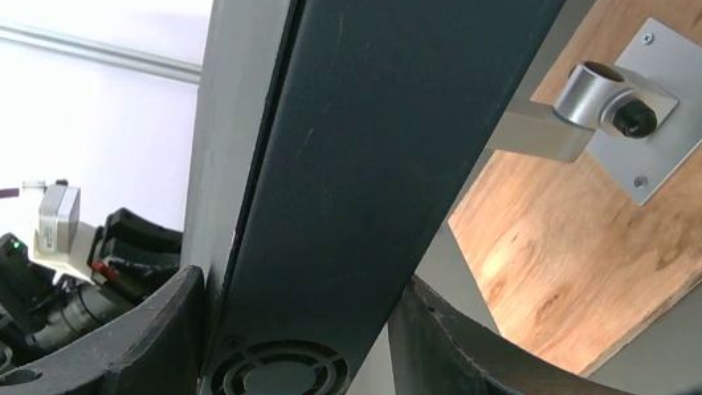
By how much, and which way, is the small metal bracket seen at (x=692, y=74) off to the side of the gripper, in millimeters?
right 253 mm
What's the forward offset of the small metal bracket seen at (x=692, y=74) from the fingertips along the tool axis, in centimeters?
approx. 20.1 cm
